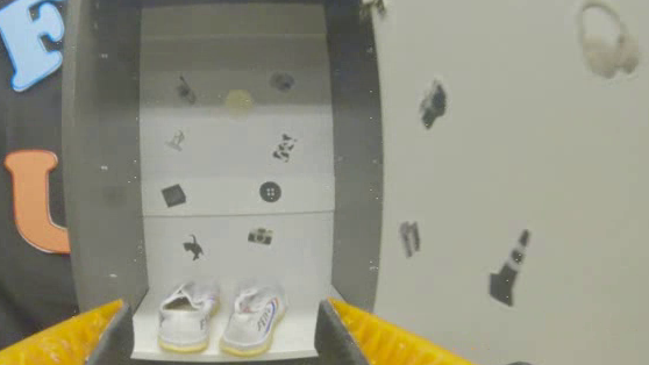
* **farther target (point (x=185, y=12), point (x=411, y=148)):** Point (x=185, y=12).
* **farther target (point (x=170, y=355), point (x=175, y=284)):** Point (x=175, y=284).
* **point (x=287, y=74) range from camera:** 68.3 centimeters.
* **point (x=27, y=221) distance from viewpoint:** 69.6 centimeters.
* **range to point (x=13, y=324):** 69.0 centimeters.
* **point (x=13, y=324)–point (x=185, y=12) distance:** 99.6 centimeters.
